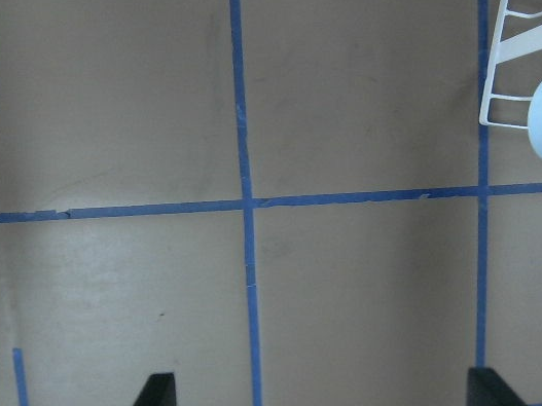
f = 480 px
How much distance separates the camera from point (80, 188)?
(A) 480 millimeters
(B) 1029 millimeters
(A) 480 millimeters
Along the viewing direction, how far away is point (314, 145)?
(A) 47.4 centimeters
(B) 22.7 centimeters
(A) 47.4 centimeters
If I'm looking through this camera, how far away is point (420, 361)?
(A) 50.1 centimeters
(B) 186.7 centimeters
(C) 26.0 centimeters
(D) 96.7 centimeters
(A) 50.1 centimeters
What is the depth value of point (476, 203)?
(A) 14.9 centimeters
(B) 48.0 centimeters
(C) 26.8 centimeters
(B) 48.0 centimeters
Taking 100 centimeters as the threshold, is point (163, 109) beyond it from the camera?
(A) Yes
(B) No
(B) No
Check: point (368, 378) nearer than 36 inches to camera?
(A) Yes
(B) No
(A) Yes
